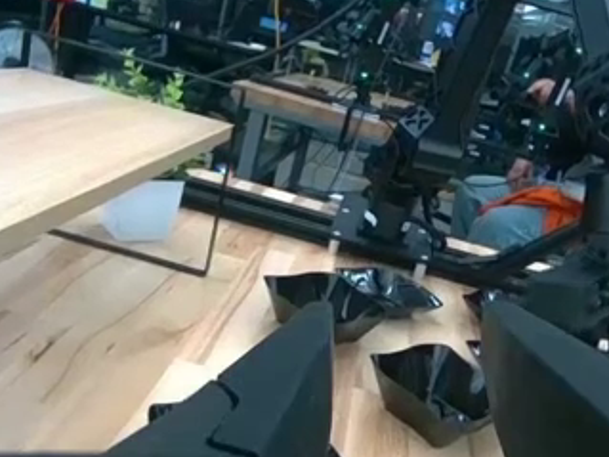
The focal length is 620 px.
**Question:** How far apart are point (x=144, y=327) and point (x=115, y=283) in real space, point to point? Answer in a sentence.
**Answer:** The estimated distance from point (x=115, y=283) to point (x=144, y=327) is 78 millimetres.

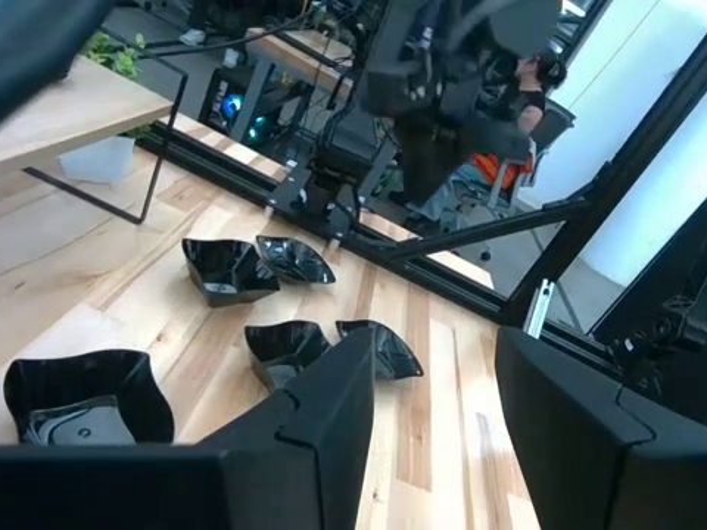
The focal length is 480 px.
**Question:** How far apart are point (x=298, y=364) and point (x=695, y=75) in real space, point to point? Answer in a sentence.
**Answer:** The estimated distance from point (x=695, y=75) to point (x=298, y=364) is 587 millimetres.

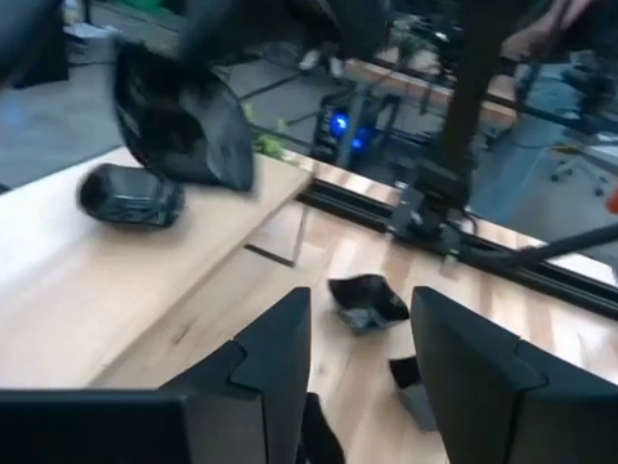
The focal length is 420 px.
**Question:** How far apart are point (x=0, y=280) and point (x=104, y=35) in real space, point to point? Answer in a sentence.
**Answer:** The estimated distance from point (x=104, y=35) to point (x=0, y=280) is 4800 millimetres.

